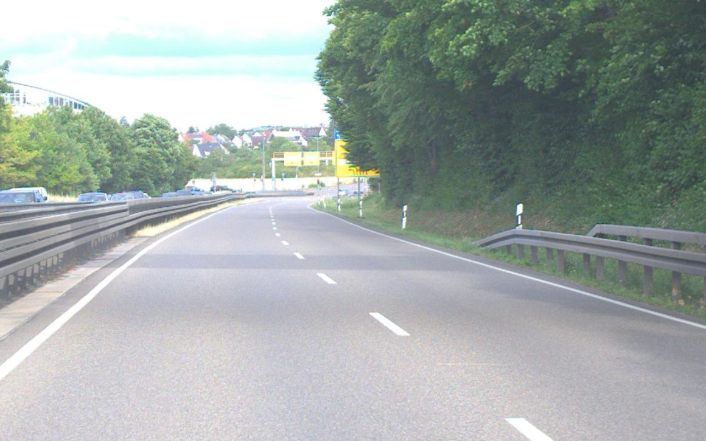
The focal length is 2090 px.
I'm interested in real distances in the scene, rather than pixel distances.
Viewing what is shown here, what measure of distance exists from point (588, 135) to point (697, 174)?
1607 centimetres

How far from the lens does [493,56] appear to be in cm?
6664

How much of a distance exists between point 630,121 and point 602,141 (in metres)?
1.68

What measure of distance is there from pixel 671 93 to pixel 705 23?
8.00 metres

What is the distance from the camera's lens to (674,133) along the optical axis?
5221 cm

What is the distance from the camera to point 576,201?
6451 centimetres

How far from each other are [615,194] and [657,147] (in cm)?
243

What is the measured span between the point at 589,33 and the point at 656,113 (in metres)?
3.04

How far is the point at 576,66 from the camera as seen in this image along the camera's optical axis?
54.4m

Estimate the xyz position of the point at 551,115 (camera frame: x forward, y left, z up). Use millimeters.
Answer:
(72933, -6884, 3618)

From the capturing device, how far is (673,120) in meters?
50.7

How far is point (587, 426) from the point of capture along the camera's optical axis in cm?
1322

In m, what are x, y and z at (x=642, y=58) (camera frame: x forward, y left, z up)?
(49.27, -6.79, 3.78)

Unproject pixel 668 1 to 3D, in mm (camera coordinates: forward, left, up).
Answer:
(40880, -6142, 4236)

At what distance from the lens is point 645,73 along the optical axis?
174ft

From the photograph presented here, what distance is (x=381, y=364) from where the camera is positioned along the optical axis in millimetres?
17730

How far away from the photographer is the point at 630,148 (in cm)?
5949
